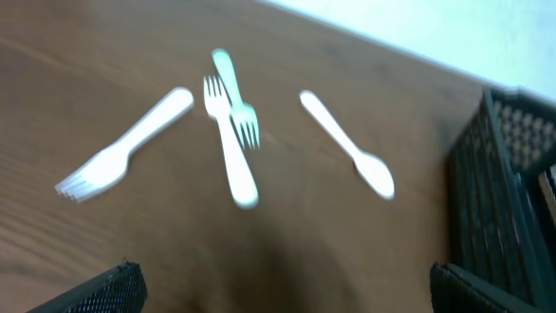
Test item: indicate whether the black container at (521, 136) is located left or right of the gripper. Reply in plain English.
The black container at (521, 136) lies to the gripper's right.

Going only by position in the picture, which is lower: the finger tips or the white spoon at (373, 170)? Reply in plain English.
The finger tips are lower in the picture.

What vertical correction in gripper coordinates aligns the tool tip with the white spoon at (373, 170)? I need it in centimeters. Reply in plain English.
The gripper's vertical error to the white spoon at (373, 170), expressed in its own frame, is 6.8 cm down.

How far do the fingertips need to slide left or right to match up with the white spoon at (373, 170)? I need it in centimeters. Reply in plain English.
The lateral shift required before the jaws line up with the white spoon at (373, 170) is 9.3 cm to the right.

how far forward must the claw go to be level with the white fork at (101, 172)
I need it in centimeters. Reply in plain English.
The forward distance from the fingertips along the gripper's axis to the white fork at (101, 172) is 15.0 cm.

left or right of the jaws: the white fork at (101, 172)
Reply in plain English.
To reach the white fork at (101, 172), the hand has to go left.

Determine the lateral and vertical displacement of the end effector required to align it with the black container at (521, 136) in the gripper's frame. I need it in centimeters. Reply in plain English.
Aligning the claw with the black container at (521, 136) in gripper coordinates takes 27.0 cm to the right and 4.5 cm down.

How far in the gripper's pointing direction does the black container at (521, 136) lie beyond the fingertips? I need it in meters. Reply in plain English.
The black container at (521, 136) lies ahead of the gripper tips, along the gripper axis, by 0.260 m.

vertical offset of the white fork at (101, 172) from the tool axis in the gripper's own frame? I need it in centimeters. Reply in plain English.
For the arm to point straight at the white fork at (101, 172), its up/down shift in the gripper's frame is 3.7 cm down.

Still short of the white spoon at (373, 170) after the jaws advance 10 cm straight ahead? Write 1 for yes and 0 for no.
1

